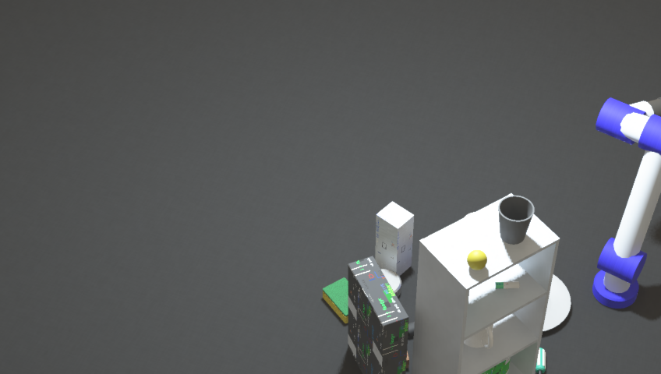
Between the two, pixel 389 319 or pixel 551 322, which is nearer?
pixel 389 319

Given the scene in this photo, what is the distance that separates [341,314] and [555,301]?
1.696 ft

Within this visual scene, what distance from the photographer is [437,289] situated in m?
2.455

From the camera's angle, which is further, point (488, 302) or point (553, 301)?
point (553, 301)

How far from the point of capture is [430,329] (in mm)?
2565

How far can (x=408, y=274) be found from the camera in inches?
118.61

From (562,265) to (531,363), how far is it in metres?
0.381

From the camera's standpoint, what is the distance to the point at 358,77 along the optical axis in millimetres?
3542

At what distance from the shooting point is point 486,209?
98.10 inches

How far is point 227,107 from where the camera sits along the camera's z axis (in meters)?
3.457

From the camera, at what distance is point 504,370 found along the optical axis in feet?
8.962

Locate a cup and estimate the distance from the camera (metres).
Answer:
[514,218], 2.442 metres

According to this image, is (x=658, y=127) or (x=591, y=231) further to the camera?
(x=591, y=231)

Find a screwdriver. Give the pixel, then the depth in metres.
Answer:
(541, 361), 2.794 metres

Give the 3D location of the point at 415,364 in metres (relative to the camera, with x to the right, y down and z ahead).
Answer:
(0.190, 0.394, 2.709)

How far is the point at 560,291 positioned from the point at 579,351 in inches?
6.78

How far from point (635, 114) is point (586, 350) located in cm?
56.0

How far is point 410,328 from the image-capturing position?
9.387 ft

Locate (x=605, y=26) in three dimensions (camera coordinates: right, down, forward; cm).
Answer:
(83.4, -48.8, 370.0)
